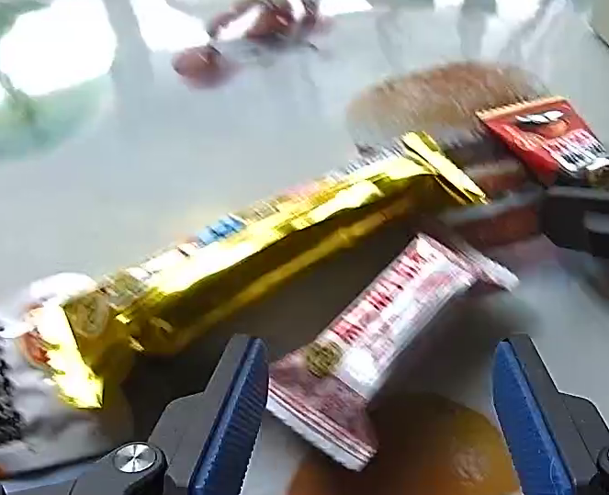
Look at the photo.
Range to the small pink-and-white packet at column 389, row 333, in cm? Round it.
14cm
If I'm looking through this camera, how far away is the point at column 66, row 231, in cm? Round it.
17cm
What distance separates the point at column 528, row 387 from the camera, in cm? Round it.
9cm
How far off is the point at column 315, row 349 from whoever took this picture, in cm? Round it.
13cm
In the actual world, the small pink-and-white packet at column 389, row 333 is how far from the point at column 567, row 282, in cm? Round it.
7cm
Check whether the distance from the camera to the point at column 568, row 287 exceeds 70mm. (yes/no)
Yes
